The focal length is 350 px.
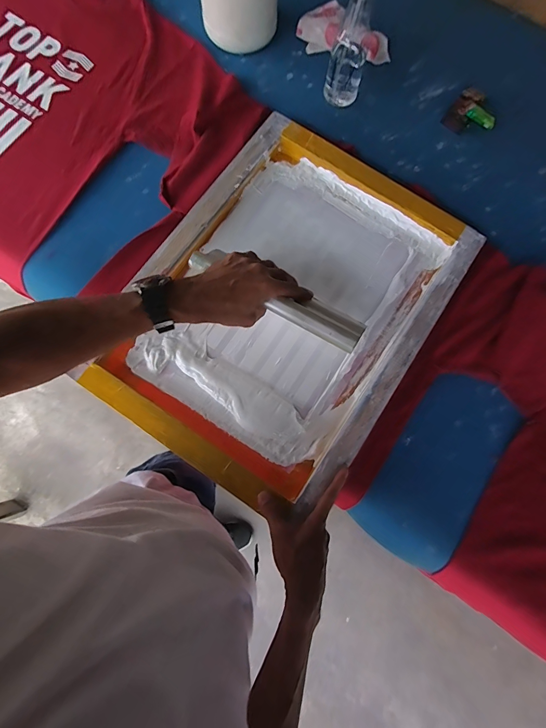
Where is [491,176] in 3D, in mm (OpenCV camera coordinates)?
(437, -376, 692)

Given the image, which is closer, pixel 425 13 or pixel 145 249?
pixel 145 249

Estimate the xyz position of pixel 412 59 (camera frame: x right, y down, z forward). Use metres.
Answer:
(0.298, -0.653, 0.742)

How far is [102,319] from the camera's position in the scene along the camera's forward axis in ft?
1.206

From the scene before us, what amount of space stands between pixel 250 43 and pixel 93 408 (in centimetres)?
130.3

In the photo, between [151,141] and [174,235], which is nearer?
[174,235]

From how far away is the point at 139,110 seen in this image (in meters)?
0.689

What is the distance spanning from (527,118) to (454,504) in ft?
2.577

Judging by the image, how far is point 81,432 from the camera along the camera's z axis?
1418mm

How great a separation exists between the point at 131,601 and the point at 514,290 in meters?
0.713

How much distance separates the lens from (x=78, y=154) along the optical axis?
662 millimetres

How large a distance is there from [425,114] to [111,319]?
2.487ft

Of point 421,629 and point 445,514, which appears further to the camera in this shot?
point 421,629

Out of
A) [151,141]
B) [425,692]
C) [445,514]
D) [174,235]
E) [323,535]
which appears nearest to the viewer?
[323,535]

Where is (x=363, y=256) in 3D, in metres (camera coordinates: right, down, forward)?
(0.167, -0.199, 0.639)

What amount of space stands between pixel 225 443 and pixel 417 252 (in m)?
0.491

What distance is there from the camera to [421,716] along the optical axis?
1.299 m

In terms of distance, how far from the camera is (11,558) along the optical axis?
8.27 inches

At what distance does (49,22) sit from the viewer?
73.7 centimetres

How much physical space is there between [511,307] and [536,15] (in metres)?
0.782

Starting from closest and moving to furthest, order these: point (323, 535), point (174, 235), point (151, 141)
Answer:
point (323, 535), point (174, 235), point (151, 141)

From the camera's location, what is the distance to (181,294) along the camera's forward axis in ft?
1.294

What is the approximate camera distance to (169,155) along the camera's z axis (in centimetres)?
66.2
